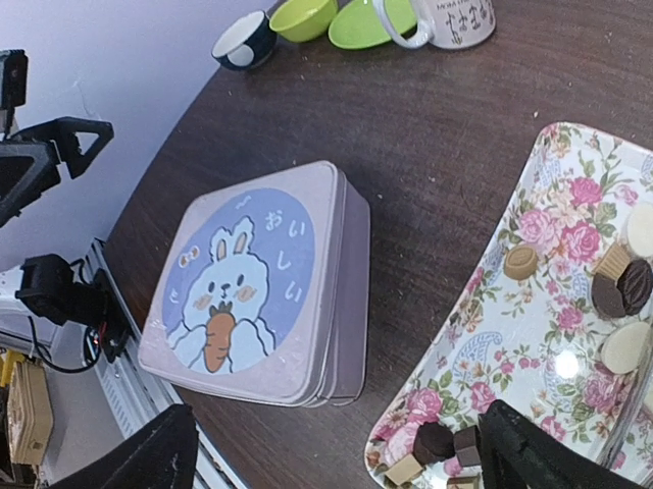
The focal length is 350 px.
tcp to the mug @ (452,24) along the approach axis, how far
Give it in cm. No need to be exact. 29 cm.
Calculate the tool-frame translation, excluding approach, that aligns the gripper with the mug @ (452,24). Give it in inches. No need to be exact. Right 5 in and up 7 in.
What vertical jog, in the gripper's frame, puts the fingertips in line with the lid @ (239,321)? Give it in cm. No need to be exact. Down 6 cm.
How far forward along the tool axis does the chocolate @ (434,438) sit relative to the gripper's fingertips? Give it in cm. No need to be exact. 6 cm.
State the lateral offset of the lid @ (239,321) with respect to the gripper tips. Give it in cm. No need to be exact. Left 7 cm.
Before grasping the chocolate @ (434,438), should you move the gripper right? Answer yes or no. Yes.
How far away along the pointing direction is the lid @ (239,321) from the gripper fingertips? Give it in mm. 136 mm.
